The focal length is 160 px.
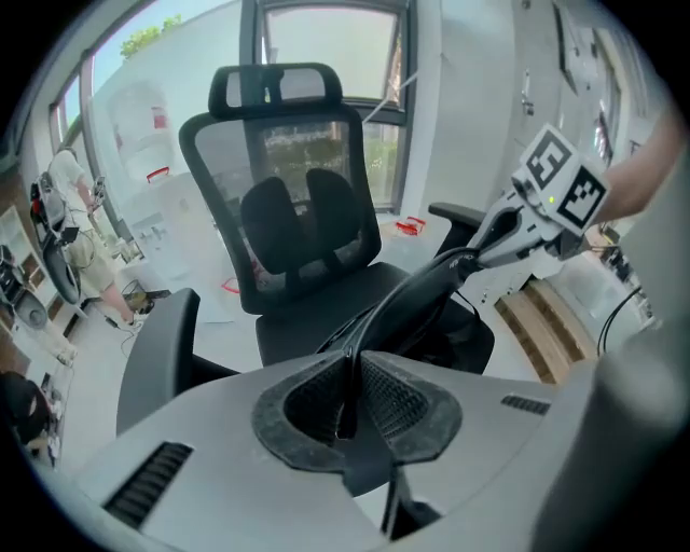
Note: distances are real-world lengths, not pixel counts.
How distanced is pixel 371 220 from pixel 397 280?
0.211 metres

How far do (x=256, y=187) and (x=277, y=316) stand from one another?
13.41 inches

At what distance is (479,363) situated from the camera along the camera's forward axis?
27.6 centimetres

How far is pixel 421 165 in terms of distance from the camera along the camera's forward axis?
772 mm

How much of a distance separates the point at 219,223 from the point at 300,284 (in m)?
0.264

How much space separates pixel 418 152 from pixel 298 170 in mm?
789

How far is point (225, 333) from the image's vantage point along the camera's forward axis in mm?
841

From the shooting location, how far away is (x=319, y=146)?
387 mm

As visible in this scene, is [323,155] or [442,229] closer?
[323,155]

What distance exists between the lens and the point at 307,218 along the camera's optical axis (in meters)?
0.413

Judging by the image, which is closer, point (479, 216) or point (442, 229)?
point (479, 216)

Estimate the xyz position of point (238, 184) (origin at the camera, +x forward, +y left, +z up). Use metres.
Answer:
(0.314, 0.257, 0.213)

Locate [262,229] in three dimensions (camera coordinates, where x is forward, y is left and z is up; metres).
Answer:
(0.358, 0.204, 0.110)

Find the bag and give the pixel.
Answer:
(416, 290)

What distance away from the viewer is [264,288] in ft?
1.325

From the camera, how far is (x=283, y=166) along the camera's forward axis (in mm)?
355

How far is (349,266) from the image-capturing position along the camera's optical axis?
55.2cm

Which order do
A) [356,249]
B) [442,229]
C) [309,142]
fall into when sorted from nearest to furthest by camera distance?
[309,142] < [356,249] < [442,229]
